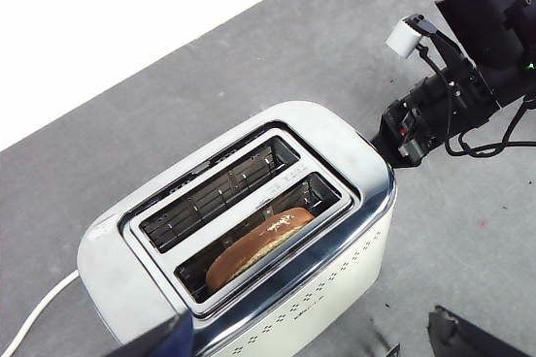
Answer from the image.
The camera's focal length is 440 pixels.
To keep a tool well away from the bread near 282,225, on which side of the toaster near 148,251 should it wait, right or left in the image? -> left
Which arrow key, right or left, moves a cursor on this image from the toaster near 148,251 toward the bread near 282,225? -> right
